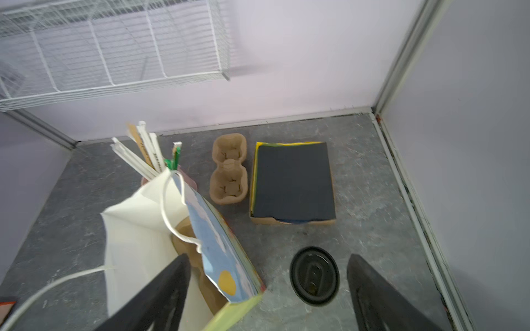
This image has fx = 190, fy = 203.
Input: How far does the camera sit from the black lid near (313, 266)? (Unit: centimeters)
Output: The depth is 33.8 centimeters.
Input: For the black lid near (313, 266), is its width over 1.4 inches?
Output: Yes
